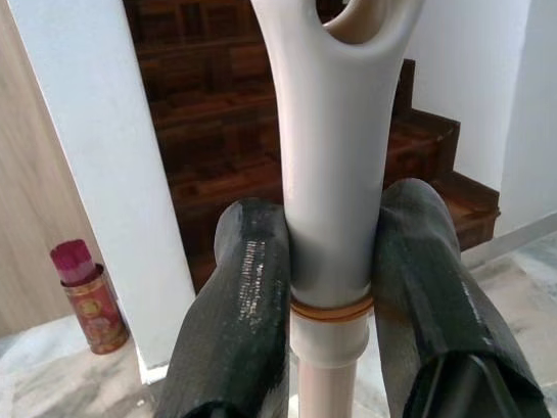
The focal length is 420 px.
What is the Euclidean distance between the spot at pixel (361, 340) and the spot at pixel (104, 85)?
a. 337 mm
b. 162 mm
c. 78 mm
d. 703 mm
d. 703 mm
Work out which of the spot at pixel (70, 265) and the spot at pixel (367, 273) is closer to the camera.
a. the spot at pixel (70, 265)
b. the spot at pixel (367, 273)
b. the spot at pixel (367, 273)
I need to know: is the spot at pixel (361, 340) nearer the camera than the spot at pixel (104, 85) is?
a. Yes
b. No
a. Yes
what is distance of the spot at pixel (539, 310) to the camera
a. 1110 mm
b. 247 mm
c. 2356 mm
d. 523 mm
a. 1110 mm
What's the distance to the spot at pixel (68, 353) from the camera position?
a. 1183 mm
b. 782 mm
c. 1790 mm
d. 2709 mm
a. 1183 mm
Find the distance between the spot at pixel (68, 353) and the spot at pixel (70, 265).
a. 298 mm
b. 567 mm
a. 298 mm
